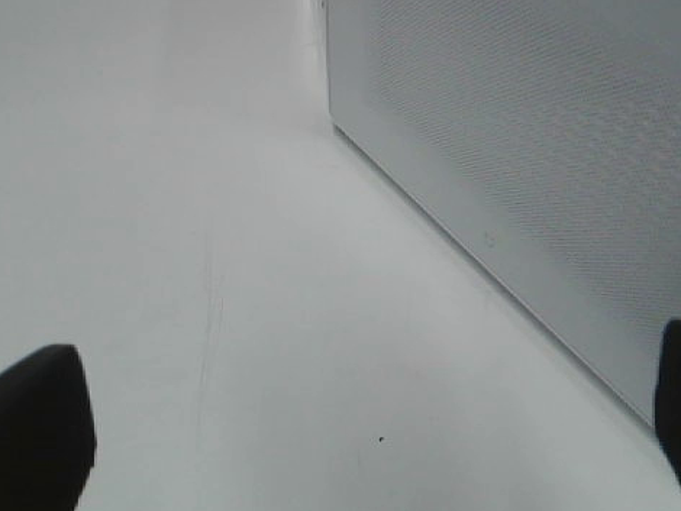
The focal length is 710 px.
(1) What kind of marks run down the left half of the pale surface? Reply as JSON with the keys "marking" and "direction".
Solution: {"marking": "faint thin scratches or lines", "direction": "roughly vertical"}
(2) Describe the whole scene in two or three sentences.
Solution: A mostly empty, pale surface with a few faint scratches and a small dark speck fills much of the view. A light grey panel with a finely textured face stands at the upper right, its lower edge running diagonally. Dark gripper fingertips show at the left and right edges.
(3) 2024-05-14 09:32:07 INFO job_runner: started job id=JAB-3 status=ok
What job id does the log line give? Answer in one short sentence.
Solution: The job id is JAB-3.
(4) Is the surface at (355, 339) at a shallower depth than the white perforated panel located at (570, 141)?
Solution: no
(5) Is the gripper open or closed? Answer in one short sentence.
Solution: The gripper is open.
